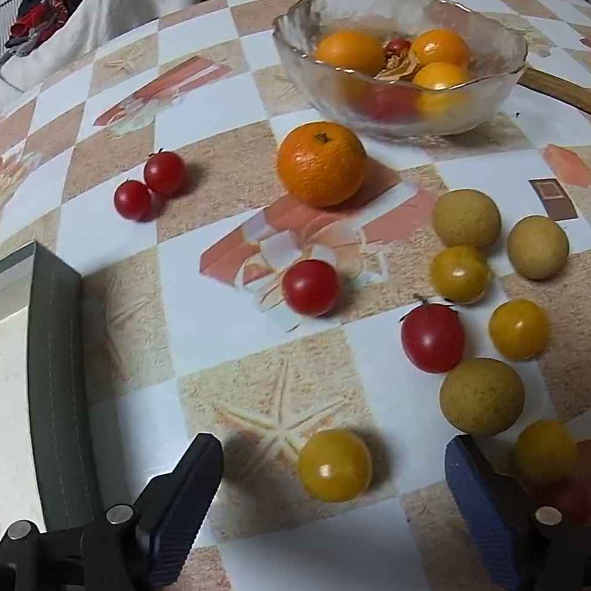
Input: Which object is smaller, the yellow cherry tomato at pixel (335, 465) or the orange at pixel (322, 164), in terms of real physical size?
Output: The yellow cherry tomato
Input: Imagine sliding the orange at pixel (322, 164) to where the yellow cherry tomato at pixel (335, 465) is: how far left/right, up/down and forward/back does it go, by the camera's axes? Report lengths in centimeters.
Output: 0.4 centimeters right, 10.2 centimeters down and 2.6 centimeters back
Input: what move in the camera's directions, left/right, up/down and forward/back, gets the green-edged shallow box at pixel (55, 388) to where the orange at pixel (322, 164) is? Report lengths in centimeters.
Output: 10.0 centimeters right, 8.4 centimeters up and 1.7 centimeters forward
